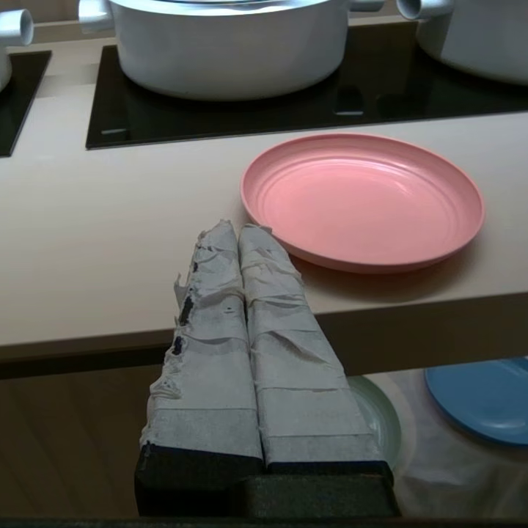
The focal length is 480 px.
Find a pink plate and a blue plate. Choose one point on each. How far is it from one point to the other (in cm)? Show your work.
Pink plate: at (367, 204), depth ≈ 41.6 cm
Blue plate: at (498, 397), depth ≈ 72.6 cm
Offset across the image ≈ 40.2 cm
Depth offset = 72.6 - 41.6 = 31.0 cm
Distance = √(offset across the image² + depth offset²) = √(40.2² + 31.0²) = 50.8 cm
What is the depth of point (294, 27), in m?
0.522
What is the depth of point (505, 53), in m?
0.563
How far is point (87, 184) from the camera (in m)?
0.475
